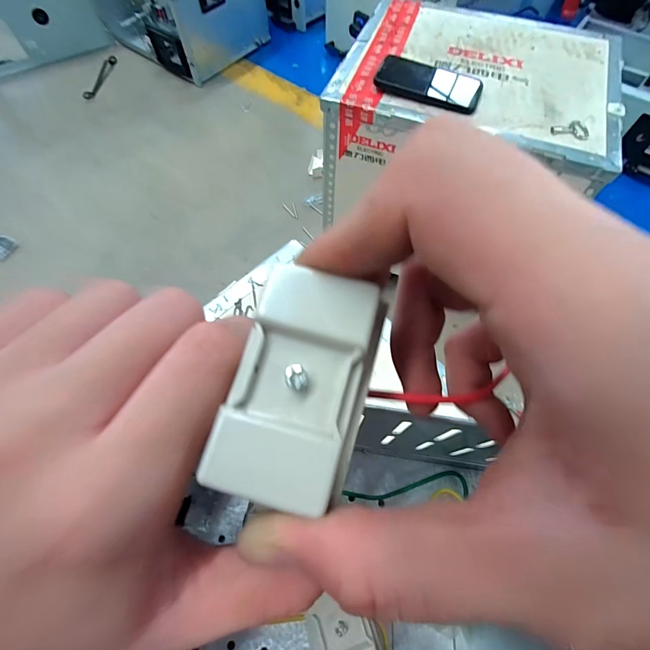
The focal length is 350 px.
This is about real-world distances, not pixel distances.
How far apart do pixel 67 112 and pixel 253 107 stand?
0.682 meters

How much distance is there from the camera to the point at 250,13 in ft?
4.587

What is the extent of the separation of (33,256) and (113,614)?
58.08 inches

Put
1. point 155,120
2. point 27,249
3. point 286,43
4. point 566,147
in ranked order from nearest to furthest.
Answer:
point 566,147
point 27,249
point 155,120
point 286,43

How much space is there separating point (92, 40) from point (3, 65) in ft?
1.172

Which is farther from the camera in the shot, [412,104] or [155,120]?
[155,120]

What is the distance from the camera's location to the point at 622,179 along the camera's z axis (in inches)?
43.78

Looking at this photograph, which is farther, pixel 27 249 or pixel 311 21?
pixel 311 21

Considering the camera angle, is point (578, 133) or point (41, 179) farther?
point (41, 179)

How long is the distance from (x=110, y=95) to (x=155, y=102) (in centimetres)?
17.4

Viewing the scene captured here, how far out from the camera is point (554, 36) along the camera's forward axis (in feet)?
2.054

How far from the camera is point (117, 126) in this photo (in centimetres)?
128.2

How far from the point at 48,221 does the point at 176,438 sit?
1528 mm

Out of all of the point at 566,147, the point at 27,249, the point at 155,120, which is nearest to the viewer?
the point at 566,147

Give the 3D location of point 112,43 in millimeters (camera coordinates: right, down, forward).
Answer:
(-925, -1226, 1505)

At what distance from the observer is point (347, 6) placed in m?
1.284

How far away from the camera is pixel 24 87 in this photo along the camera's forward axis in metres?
1.379

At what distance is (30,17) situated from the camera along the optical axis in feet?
4.412

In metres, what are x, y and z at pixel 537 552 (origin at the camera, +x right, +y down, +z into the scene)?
(0.040, 0.043, 0.064)

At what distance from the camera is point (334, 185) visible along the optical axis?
2.283ft

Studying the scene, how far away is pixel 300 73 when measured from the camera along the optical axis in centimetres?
140.1

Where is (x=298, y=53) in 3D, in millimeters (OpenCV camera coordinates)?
(-113, -1181, 1500)

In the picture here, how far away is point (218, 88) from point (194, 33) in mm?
173
